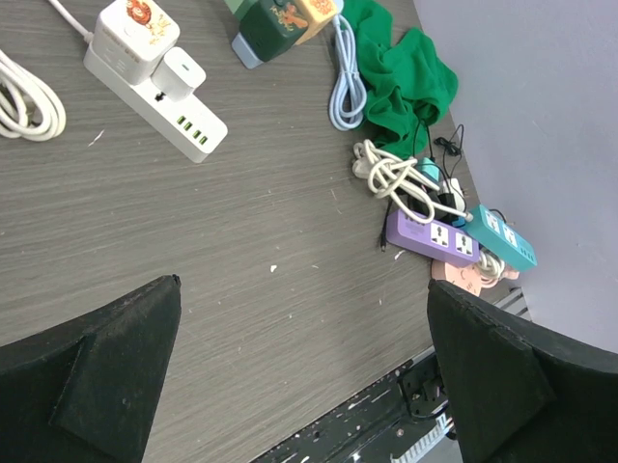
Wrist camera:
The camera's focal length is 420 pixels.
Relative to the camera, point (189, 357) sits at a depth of 43.3 cm.
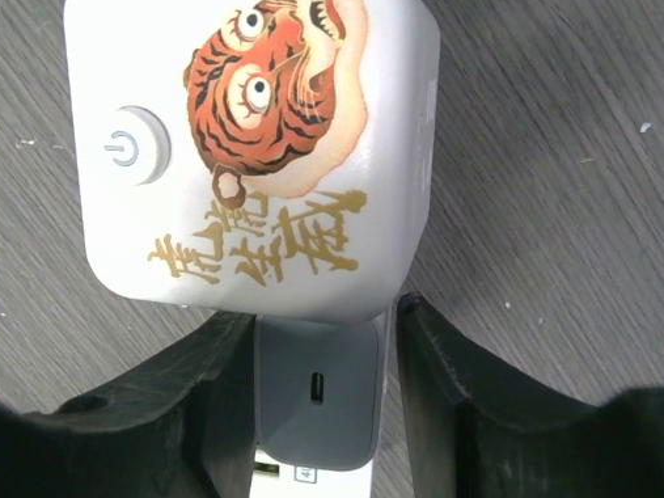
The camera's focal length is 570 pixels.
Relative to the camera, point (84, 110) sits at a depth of 9.0 cm.
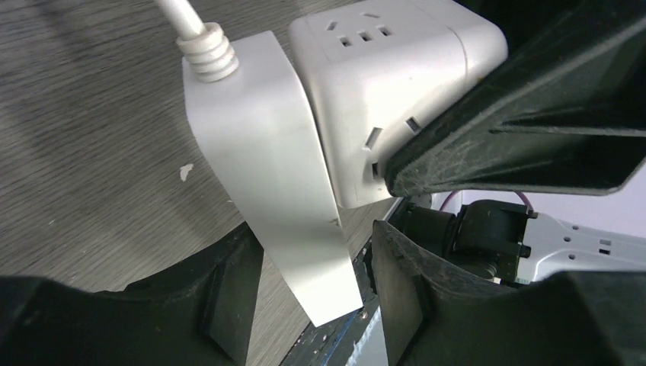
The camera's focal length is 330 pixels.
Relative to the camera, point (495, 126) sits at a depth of 9.6 cm.
